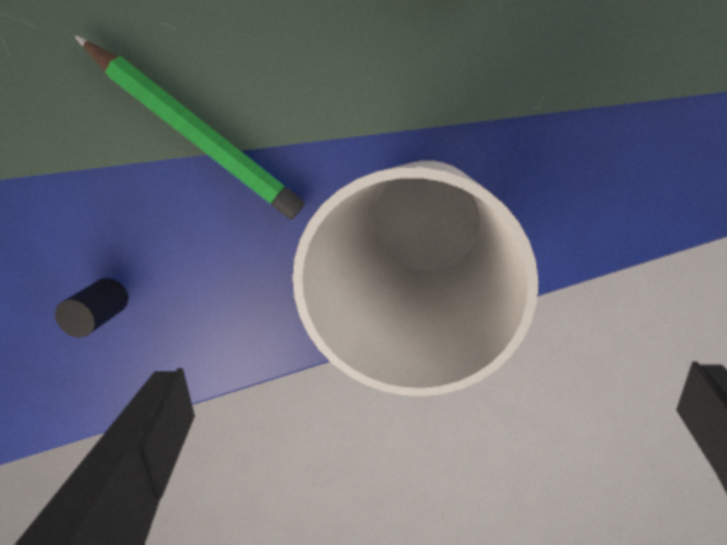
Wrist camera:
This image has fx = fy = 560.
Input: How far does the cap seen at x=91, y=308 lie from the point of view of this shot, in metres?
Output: around 0.272 metres
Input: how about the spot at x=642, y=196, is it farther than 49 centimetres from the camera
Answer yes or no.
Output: no
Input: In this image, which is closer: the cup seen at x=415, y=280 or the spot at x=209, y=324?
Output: the cup seen at x=415, y=280
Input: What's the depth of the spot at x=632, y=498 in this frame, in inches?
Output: around 38.9 inches
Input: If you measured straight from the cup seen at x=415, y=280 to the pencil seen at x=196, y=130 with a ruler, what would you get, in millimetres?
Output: around 117 millimetres
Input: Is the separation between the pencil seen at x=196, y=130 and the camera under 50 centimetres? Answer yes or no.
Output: yes
